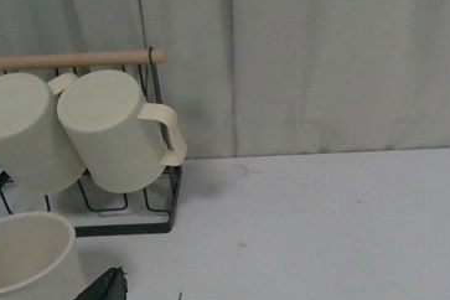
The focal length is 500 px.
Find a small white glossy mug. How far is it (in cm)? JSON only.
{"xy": [9, 115], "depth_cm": 42.0}
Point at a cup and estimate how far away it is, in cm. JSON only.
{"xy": [14, 270], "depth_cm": 41.8}
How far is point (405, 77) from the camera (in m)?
0.585
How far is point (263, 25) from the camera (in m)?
0.530
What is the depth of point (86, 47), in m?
0.530
